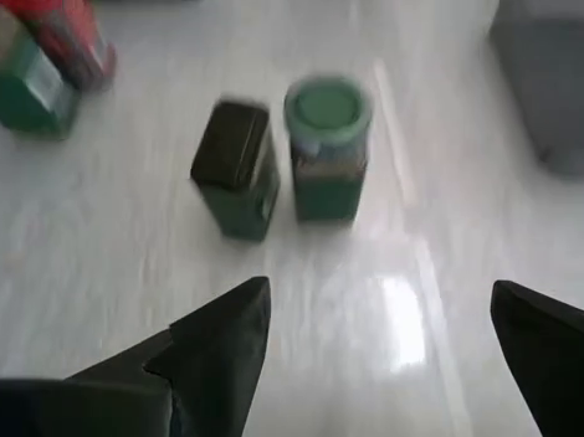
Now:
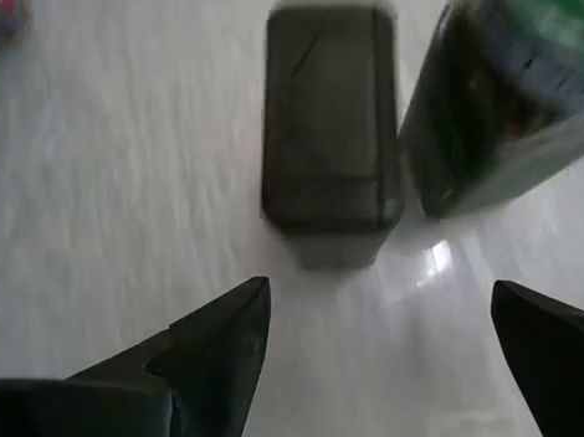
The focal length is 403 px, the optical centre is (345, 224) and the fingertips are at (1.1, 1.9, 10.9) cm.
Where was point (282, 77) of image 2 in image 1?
[213, 128]
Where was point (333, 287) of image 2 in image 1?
[237, 253]
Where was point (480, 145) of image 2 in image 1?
[298, 172]
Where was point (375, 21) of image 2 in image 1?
[258, 114]
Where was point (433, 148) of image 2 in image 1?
[293, 188]
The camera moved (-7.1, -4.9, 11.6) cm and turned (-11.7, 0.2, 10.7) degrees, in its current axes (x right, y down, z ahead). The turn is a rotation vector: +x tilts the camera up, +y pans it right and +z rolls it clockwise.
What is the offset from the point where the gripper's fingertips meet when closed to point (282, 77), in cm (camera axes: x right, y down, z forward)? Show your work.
In image 1: (213, 128)
Lens distortion: small
Without the rotation = (213, 128) rotated by (11.7, -0.2, -10.7) degrees = (178, 65)
Disparity in x = 178 − 282 = -104 px
Pixels from centre = 178 − 345 = -167 px
Depth = (focal length × move right − pixels from centre × move ahead) / disparity = (403 × (-7.1) − (-167) × 11.6) / (-104) = (-2861.3 − (-1937.2)) / (-104) = -924.1 / (-104) = 8.9 cm
Right of the camera = (x − centre x) × depth / focal length = (282 − 345) × 8.9 / 403 = -1.4 cm
Down from the camera = (y − centre y) × depth / focal length = (77 − 224) × 8.9 / 403 = -3.2 cm
Offset = (right, down, depth) − fingertips = (-1.4, -3.2, 8.9) − (1.1, 1.9, 10.9) = (-2.5, -5.1, -2.0) cm
If I closed now, would that point be between the fingertips? no
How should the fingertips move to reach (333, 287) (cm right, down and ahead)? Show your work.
In image 1: (237, 253)
Lens distortion: small
Without the rotation = (237, 253) rotated by (11.7, -0.2, -10.7) degrees = (235, 191)
Disparity in x = 235 − 333 = -98 px
Pixels from centre = 235 − 345 = -110 px
Depth = (focal length × move right − pixels from centre × move ahead) / disparity = (403 × (-7.1) − (-110) × 11.6) / (-98) = (-2861.3 − (-1276)) / (-98) = -1585.3 / (-98) = 16.2 cm
Right of the camera = (x − centre x) × depth / focal length = (333 − 345) × 16.2 / 403 = -0.5 cm
Down from the camera = (y − centre y) × depth / focal length = (287 − 224) × 16.2 / 403 = 2.5 cm
Offset = (right, down, depth) − fingertips = (-0.5, 2.5, 16.2) − (1.1, 1.9, 10.9) = (-1.6, 0.6, 5.3) cm
If I closed now, would that point be between the fingertips? no
